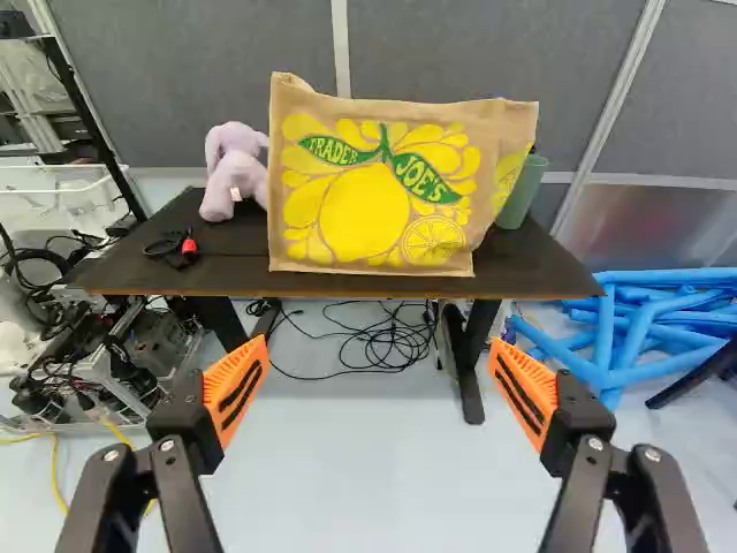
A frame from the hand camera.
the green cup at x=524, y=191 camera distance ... 26.2 in
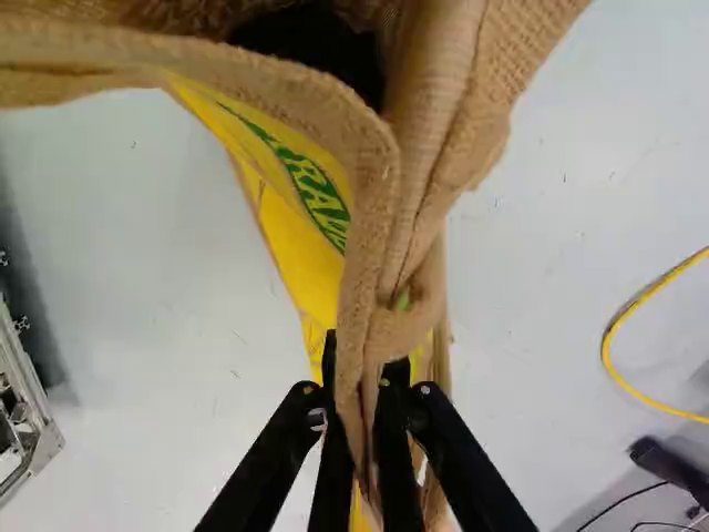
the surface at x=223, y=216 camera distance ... 13.9 in
